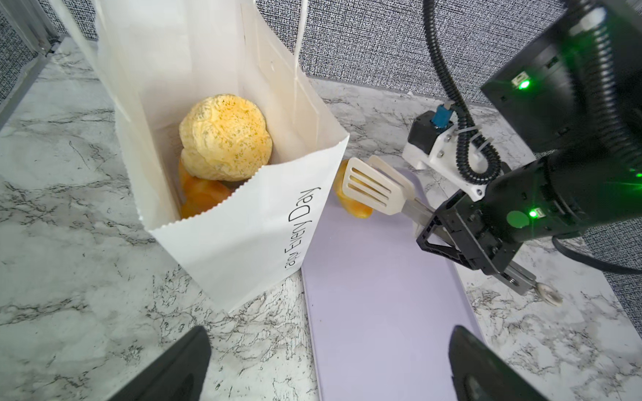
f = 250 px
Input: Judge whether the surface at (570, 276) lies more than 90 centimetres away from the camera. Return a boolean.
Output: False
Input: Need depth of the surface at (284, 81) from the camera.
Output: 19.9 centimetres
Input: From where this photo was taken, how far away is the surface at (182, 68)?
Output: 26.4 centimetres
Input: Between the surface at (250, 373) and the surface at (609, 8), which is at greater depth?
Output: The surface at (250, 373)
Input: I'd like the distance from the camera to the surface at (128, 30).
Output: 20.9 centimetres
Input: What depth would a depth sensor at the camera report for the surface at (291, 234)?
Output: 22.6 centimetres
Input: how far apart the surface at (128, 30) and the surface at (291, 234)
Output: 21.2 centimetres
